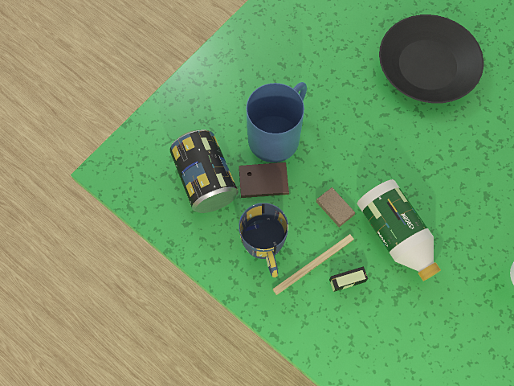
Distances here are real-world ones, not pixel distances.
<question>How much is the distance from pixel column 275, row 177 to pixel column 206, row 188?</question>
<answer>12.8 centimeters</answer>
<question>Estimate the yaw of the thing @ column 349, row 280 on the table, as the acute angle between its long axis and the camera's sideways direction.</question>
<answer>17 degrees</answer>
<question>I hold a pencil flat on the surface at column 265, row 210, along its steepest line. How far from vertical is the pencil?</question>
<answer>3 degrees</answer>
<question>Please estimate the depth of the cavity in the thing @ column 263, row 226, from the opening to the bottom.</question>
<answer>6.0 centimeters</answer>
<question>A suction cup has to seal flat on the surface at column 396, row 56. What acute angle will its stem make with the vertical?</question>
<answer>23 degrees</answer>
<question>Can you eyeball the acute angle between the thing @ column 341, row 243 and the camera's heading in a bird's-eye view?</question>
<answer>55 degrees</answer>
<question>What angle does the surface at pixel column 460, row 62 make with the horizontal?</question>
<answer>24 degrees</answer>
